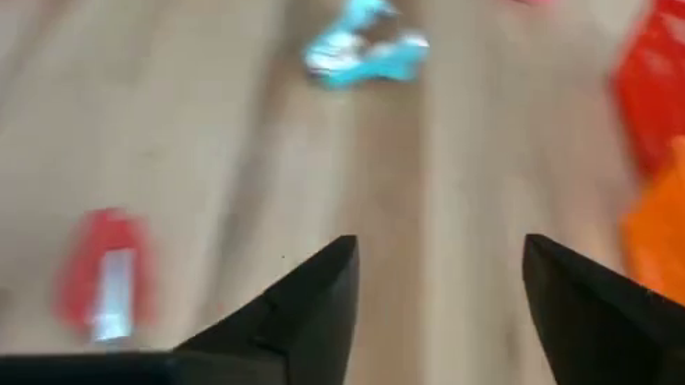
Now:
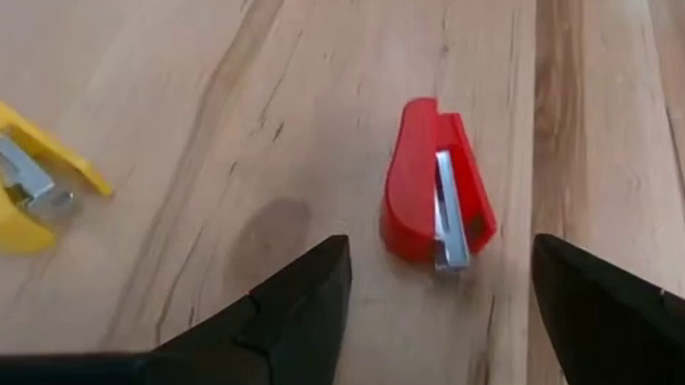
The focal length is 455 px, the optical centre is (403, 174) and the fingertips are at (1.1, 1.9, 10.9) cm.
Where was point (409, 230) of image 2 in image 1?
[72, 319]
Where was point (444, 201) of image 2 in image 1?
[105, 291]
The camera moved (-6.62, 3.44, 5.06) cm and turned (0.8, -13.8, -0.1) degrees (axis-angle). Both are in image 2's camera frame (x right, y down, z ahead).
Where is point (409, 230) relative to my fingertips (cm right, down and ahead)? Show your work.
In image 1: (72, 319)
Lens distortion: small
With the camera's turn undone = (72, 319) rotated by (-0.8, 13.8, 0.1) degrees = (216, 307)
Shift in x = 216 - 409 = -193 px
Pixels from centre = 216 - 403 = -187 px
Depth = (focal length × move right - pixels from centre × move ahead) / shift = (455 × (-6.62) - (-187) × 5.06) / (-193) = (-3012.1 - (-946.22)) / (-193) = -2065.88 / (-193) = 10.7 cm
Right of the camera = (x - centre x) × depth / focal length = (409 - 403) × 10.7 / 455 = 0.1 cm
Down from the camera = (y - centre y) × depth / focal length = (230 - 174) × 10.7 / 455 = 1.3 cm
From the fingertips = (right, down, depth) - fingertips = (0.1, 1.3, 10.7) - (1.1, 1.9, 10.9) = (-1.0, -0.6, -0.2) cm
Between the fingers? yes
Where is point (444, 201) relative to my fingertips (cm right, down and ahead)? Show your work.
In image 1: (105, 291)
Lens distortion: small
With the camera's turn undone = (105, 291) rotated by (-0.8, 13.8, 0.1) degrees = (242, 284)
Shift in x = 242 - 444 = -202 px
Pixels from centre = 242 - 403 = -161 px
Depth = (focal length × move right - pixels from centre × move ahead) / shift = (455 × (-6.62) - (-161) × 5.06) / (-202) = (-3012.1 - (-814.66)) / (-202) = -2197.44 / (-202) = 10.9 cm
Right of the camera = (x - centre x) × depth / focal length = (444 - 403) × 10.9 / 455 = 1.0 cm
Down from the camera = (y - centre y) × depth / focal length = (201 - 174) × 10.9 / 455 = 0.6 cm
From the fingertips = (right, down, depth) - fingertips = (1.0, 0.6, 10.9) - (1.1, 1.9, 10.9) = (-0.1, -1.3, 0.0) cm
Between the fingers? maybe
